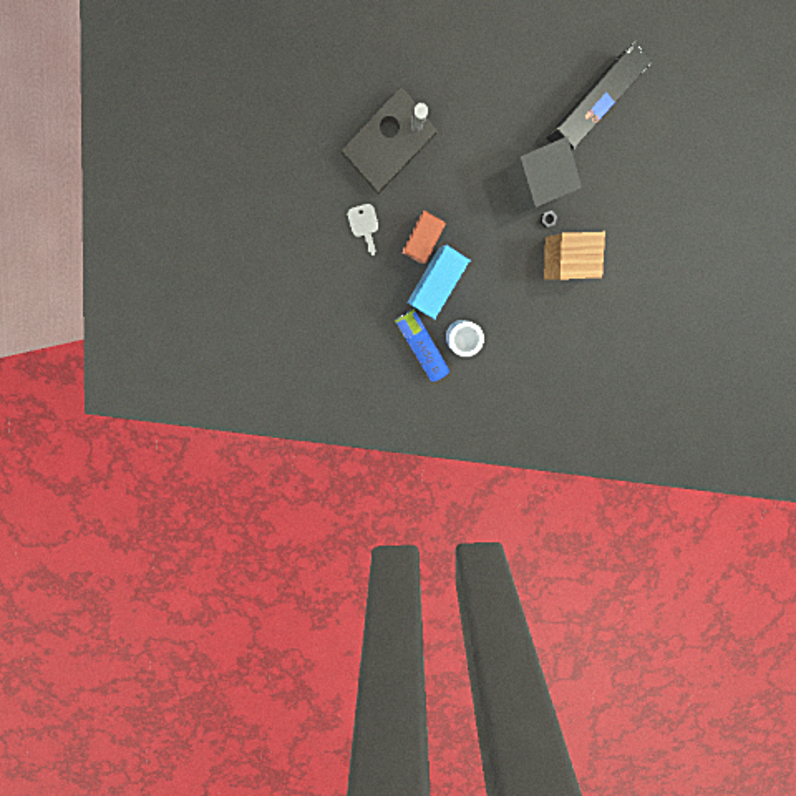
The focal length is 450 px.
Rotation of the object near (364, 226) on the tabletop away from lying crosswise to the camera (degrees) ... 74 deg
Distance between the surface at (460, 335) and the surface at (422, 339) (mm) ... 42 mm
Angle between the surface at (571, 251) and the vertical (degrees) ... 90 deg
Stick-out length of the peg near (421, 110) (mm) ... 34 mm
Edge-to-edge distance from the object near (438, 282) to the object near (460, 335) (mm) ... 23 mm
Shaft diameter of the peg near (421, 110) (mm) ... 11 mm
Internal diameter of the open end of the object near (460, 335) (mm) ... 24 mm
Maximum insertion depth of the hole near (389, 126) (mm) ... 15 mm
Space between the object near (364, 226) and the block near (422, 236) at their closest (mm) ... 24 mm
